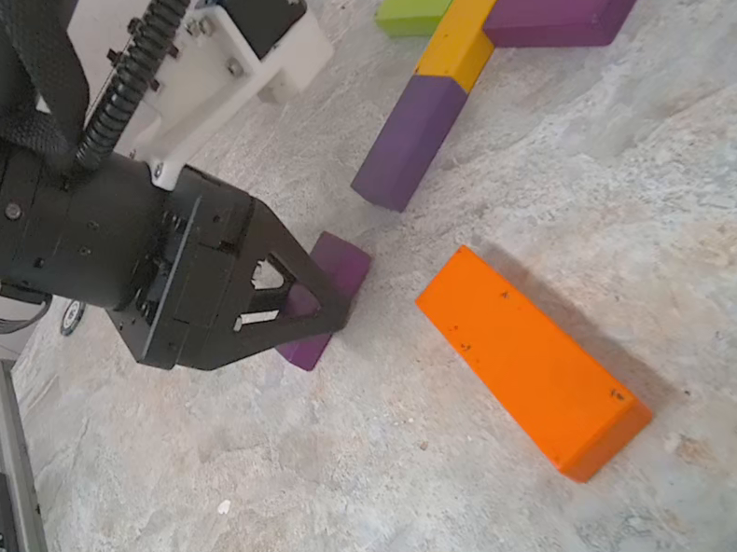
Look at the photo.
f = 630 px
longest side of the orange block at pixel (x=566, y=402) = 8.8 cm
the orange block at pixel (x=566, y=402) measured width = 2.9 cm
